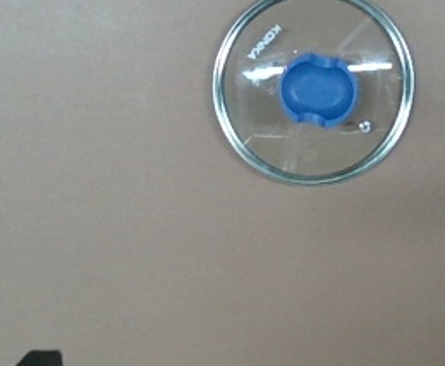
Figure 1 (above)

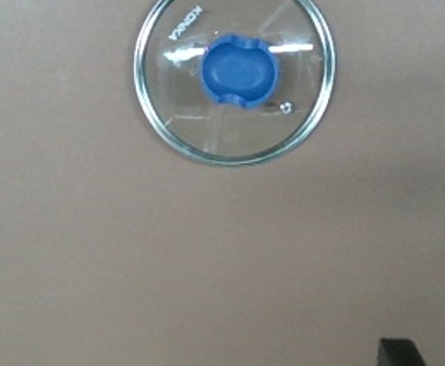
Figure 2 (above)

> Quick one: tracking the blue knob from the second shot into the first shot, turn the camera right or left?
right
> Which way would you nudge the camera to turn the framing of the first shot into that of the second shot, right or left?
right
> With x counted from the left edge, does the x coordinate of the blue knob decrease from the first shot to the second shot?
yes
